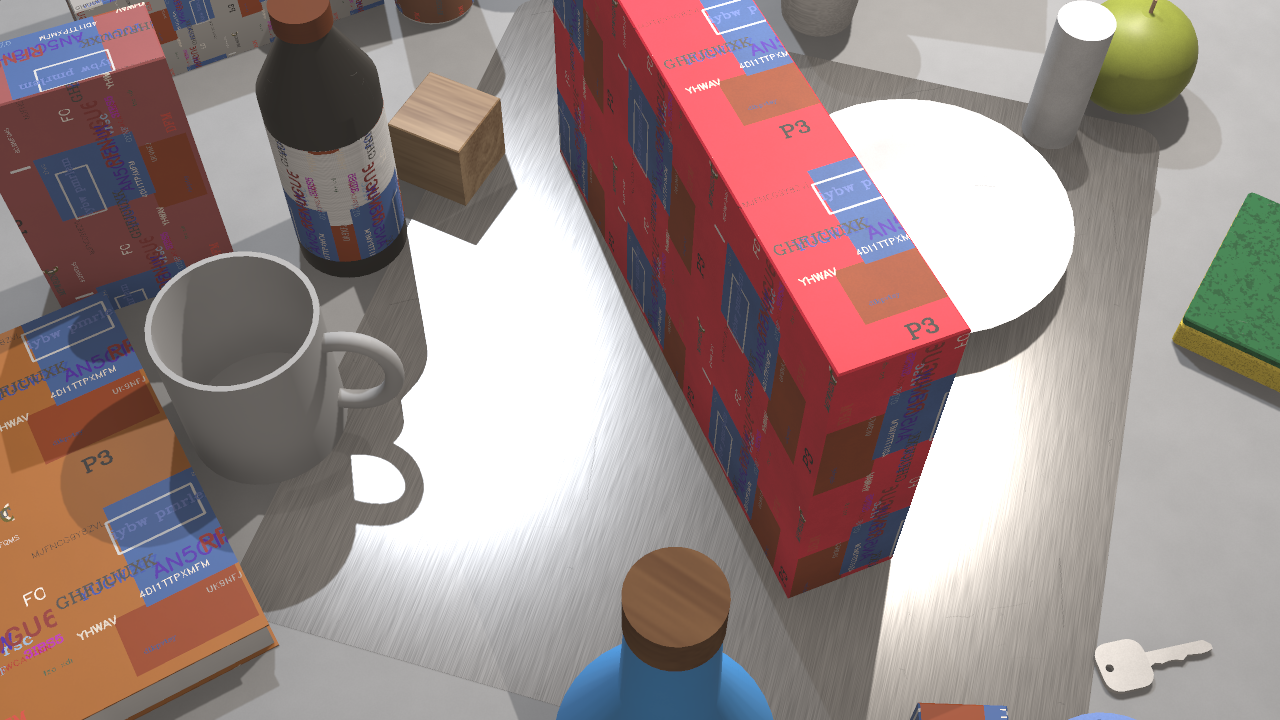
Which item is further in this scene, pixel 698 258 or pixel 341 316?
pixel 341 316

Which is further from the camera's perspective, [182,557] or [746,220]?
[182,557]

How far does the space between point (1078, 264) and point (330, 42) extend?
439 millimetres

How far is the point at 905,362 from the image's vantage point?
22.54 inches

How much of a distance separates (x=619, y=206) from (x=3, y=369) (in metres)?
0.337

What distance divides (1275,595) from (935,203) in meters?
0.289

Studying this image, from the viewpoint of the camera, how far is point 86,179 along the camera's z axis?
73.8cm

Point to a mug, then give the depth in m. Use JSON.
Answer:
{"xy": [245, 342], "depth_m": 0.788}

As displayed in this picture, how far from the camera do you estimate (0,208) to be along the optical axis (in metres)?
0.861

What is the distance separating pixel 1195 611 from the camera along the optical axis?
0.726 meters

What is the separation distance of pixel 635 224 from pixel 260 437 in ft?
0.728

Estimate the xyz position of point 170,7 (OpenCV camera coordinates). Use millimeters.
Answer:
(-284, -213, 883)

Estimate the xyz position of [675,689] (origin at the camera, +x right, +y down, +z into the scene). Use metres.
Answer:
(0.010, 0.094, 0.417)

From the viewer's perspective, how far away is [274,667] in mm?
703

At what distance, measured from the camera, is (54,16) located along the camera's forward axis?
0.952 m

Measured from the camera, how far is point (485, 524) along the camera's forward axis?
748mm

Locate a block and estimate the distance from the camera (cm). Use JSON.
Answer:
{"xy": [447, 138], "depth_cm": 83.2}

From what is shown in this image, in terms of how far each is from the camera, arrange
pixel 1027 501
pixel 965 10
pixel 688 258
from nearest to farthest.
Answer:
pixel 688 258 → pixel 1027 501 → pixel 965 10

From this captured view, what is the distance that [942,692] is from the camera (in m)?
0.700
